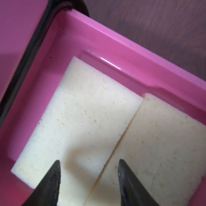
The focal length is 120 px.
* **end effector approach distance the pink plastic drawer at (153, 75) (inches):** 1.5
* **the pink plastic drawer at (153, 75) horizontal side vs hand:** right
